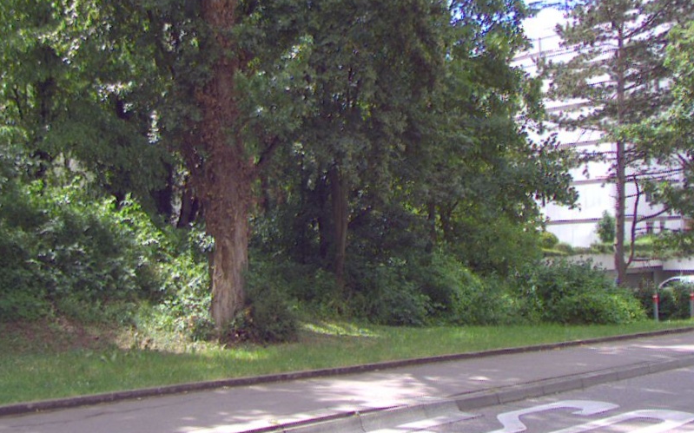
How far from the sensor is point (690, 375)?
12.2 metres

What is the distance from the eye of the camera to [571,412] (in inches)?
352

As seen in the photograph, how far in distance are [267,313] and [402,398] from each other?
16.7ft

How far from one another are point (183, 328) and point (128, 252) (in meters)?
2.13

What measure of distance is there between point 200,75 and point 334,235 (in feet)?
29.8

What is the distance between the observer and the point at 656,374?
1235 cm

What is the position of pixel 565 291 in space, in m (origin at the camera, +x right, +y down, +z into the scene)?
(5.26, 1.83, 22.69)

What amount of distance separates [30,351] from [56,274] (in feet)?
9.04

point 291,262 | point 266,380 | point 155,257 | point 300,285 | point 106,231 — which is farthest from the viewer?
point 291,262

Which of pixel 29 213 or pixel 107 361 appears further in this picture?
pixel 29 213

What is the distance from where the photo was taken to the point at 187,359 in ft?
34.6

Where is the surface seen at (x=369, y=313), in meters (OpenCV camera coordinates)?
(0.44, 2.07, 19.38)

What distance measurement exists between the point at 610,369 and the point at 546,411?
305 centimetres

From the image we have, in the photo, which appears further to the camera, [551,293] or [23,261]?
[551,293]

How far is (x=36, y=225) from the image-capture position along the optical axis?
15.1 metres

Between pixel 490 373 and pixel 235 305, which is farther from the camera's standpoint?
pixel 235 305

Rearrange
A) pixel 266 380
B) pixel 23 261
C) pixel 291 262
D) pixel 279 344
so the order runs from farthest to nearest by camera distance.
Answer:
pixel 291 262 > pixel 23 261 > pixel 279 344 > pixel 266 380

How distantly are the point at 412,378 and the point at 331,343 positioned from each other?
2923 mm

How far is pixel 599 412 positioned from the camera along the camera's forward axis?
901 centimetres

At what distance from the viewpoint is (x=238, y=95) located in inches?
529

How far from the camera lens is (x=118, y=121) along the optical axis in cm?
2291

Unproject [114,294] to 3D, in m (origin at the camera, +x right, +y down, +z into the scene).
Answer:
(-3.93, 1.27, 14.14)

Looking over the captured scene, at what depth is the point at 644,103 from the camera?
32.1m
